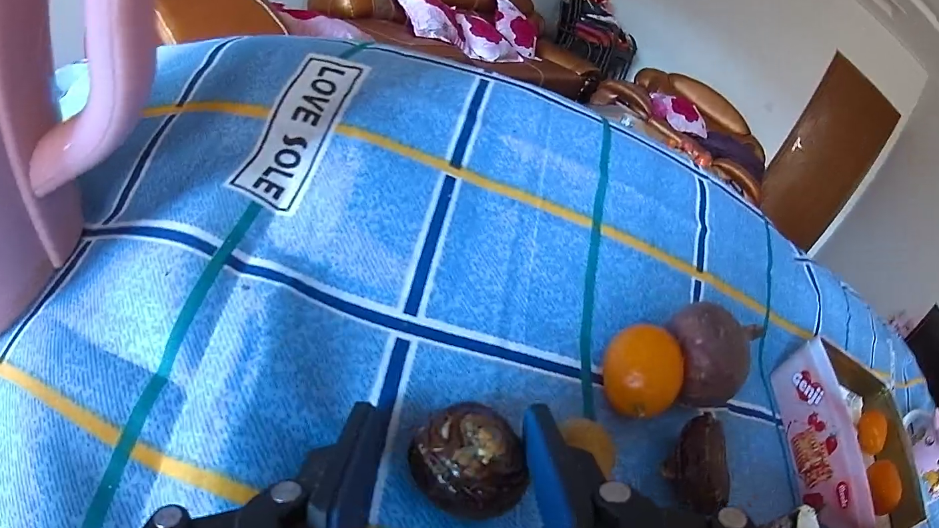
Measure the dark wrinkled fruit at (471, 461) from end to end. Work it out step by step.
Physical span ≈ 3.0 cm
Opposite edges: (431, 502), (510, 423)
Span in the image = √((510 - 431)² + (502 - 423)²) = 112 px
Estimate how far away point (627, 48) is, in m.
2.899
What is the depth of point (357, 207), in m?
0.165
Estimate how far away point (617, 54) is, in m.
2.909
